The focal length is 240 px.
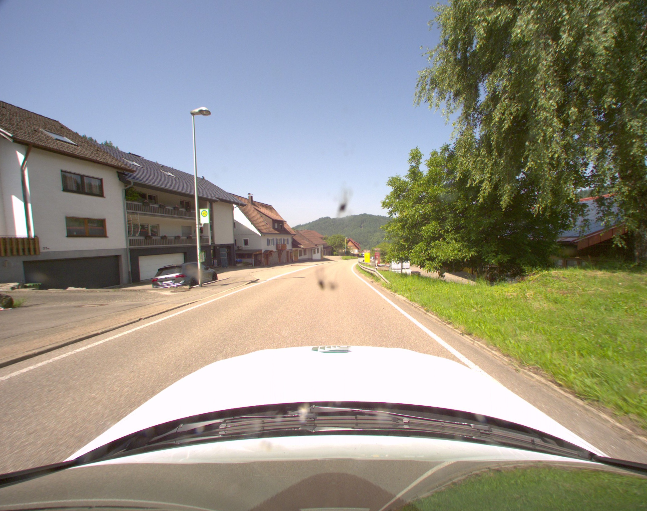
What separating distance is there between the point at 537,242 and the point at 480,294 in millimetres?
9351

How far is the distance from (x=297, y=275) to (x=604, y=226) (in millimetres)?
15666

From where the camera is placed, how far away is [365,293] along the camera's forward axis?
987 centimetres

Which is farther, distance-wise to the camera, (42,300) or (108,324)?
(42,300)

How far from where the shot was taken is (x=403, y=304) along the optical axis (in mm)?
7493

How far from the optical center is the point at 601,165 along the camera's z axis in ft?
21.1

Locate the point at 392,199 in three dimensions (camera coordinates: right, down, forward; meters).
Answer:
(4.03, -3.34, 15.12)

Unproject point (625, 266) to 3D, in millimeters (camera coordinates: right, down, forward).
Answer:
(9586, 389, 7798)

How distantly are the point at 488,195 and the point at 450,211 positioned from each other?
15.4 ft

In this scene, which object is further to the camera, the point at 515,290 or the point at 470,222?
the point at 470,222

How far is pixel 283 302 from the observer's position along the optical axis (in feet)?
25.8

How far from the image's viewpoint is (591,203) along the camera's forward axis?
739cm

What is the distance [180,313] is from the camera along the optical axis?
255 inches

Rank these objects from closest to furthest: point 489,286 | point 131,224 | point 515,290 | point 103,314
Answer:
point 103,314 < point 515,290 < point 489,286 < point 131,224

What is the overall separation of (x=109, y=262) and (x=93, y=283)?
1685 millimetres

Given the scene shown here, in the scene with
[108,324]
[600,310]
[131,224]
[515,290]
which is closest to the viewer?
[600,310]

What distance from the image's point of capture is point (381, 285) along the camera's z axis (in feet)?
39.2

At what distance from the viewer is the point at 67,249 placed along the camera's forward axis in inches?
588

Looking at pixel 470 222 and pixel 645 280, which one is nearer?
pixel 645 280

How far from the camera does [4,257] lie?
489 inches

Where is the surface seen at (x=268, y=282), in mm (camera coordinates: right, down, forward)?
(-3373, 1625, 13803)

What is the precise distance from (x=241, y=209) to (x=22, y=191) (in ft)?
85.1

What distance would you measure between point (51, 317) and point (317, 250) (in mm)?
63259
